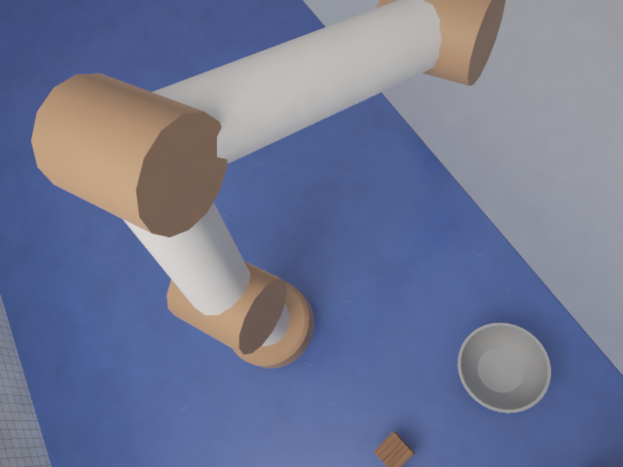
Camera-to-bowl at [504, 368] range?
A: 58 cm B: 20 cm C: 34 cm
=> A
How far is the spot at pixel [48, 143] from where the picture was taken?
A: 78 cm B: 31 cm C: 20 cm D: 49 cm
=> B
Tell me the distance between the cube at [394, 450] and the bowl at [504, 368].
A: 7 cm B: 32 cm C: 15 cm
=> C
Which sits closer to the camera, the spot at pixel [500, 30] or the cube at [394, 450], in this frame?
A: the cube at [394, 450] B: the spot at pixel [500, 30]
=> A
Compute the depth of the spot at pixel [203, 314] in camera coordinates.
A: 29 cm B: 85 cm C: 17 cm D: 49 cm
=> D
